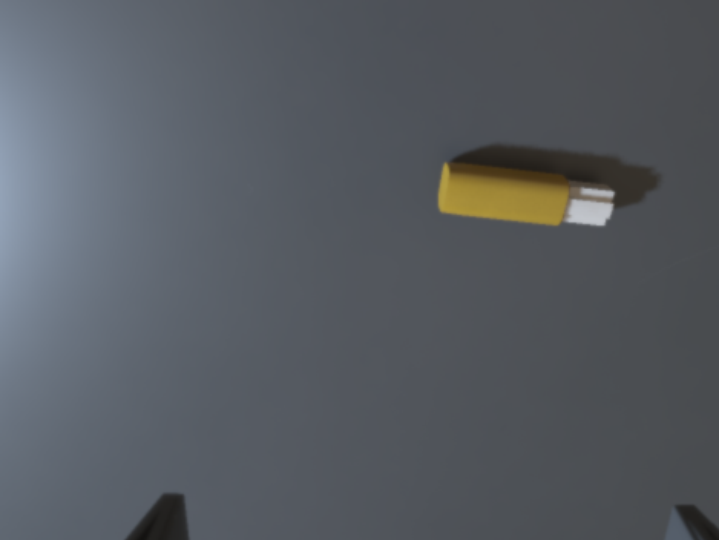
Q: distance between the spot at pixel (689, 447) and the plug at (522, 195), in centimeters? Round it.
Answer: 14
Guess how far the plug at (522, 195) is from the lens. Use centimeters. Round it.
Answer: 22
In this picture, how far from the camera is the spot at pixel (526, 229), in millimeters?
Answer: 237
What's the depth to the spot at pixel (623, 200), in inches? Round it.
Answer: 9
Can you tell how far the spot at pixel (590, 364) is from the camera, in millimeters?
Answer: 261
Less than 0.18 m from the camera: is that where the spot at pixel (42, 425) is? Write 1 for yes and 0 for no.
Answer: 0
